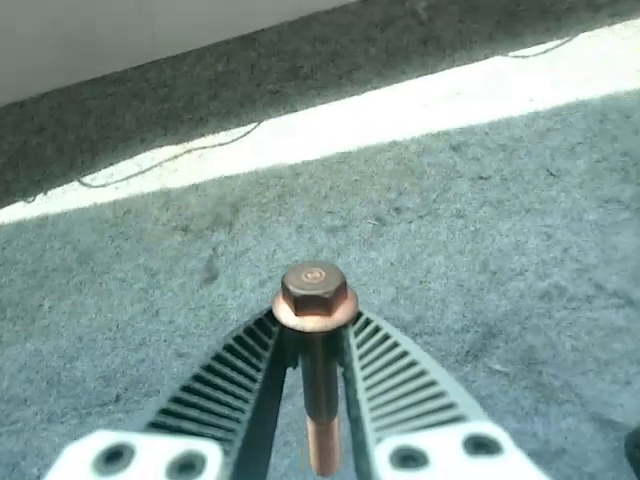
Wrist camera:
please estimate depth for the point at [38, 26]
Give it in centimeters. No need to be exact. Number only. 37
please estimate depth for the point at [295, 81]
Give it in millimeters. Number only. 369
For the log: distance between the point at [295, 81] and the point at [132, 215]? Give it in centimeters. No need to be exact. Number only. 17
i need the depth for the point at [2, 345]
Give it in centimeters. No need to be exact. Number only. 31
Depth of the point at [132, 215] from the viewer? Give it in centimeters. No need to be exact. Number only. 34
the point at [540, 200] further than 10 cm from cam Yes.
